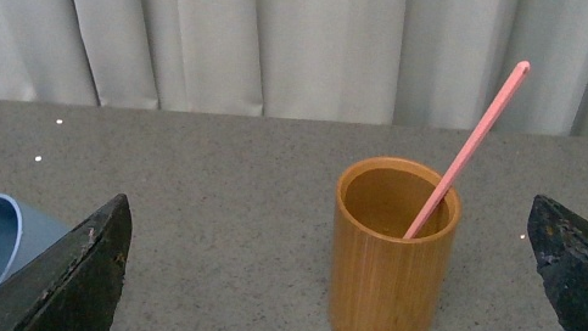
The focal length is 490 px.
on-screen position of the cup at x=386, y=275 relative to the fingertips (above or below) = below
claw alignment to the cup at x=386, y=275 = 6.0 cm right and 18.4 cm down
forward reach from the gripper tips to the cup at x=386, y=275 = 13.6 cm
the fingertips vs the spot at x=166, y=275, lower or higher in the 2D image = higher
